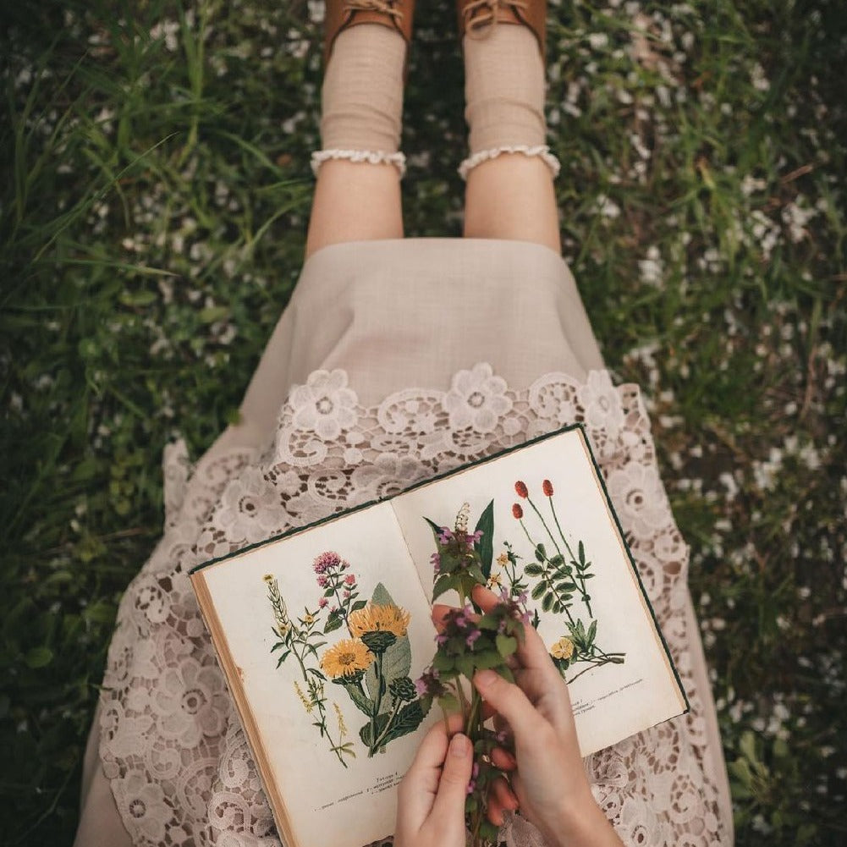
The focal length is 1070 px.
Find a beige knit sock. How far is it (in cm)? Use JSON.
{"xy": [505, 95], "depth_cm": 99.7}
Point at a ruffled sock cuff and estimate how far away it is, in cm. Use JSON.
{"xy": [511, 150], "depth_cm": 98.2}
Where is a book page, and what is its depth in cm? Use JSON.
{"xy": [562, 579], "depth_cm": 82.8}
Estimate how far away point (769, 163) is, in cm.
110.6
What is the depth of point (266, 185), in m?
1.103
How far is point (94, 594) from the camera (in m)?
1.050
